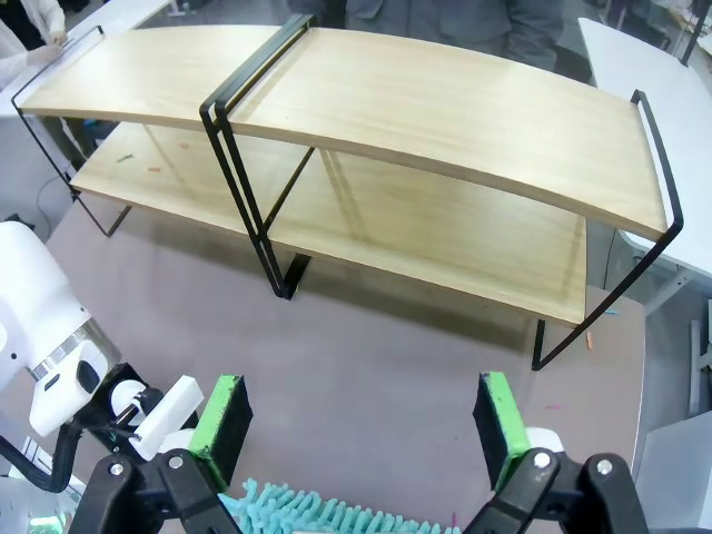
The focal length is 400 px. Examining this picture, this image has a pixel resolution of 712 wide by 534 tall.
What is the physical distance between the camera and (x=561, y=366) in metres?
0.549

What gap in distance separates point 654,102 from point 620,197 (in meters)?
1.077

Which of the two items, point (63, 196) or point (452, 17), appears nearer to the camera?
point (452, 17)

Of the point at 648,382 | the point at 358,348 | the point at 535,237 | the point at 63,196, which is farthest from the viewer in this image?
the point at 63,196

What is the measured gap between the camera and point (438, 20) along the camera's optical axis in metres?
0.650

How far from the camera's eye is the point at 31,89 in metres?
0.420

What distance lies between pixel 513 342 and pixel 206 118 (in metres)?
0.509

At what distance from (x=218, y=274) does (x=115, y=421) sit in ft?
1.306

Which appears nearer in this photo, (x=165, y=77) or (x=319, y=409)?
(x=165, y=77)

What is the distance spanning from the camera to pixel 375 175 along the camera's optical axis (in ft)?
1.753

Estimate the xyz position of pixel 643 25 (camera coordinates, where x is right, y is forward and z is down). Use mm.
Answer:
(2031, 1909, -1769)

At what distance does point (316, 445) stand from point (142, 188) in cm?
45.3

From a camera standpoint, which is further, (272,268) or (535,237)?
(272,268)

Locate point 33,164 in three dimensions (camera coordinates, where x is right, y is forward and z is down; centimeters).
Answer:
(-201.1, 185.9, -69.0)

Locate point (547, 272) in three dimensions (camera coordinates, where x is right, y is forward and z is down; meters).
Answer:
(0.231, 0.449, -0.004)

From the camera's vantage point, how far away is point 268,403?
21.35 inches

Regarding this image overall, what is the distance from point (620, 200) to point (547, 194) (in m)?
0.069

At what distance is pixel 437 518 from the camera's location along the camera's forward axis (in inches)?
17.87

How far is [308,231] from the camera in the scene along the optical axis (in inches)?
19.20

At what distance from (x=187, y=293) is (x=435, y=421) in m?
0.441

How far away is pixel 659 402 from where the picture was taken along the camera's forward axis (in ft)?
3.576

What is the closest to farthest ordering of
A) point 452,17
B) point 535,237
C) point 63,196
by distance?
point 535,237 < point 452,17 < point 63,196

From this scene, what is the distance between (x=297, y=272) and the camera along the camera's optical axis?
645mm
